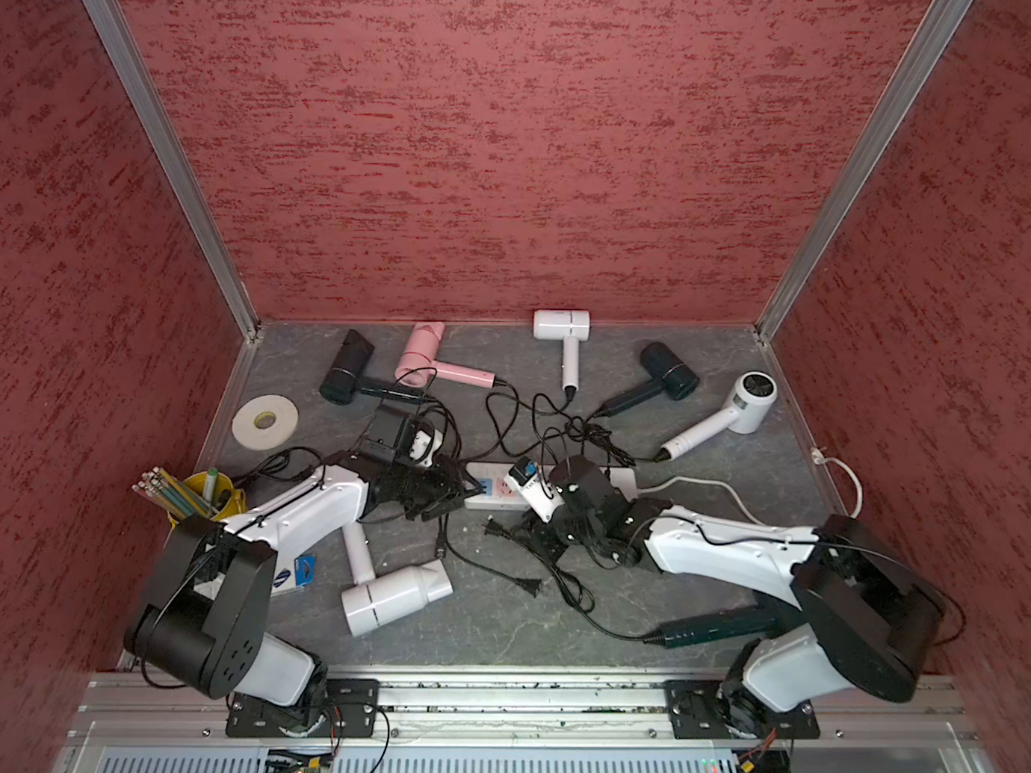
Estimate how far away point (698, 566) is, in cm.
57.9
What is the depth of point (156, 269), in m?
0.93
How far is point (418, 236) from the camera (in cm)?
108.1
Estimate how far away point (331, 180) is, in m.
0.99
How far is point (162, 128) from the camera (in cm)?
89.3
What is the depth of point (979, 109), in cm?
74.0
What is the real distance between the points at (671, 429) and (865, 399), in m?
0.33
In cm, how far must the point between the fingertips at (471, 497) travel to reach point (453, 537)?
9.6
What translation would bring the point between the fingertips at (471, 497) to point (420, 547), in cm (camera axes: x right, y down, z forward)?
-8.7, 8.9, 3.0
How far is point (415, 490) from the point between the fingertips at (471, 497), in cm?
13.6
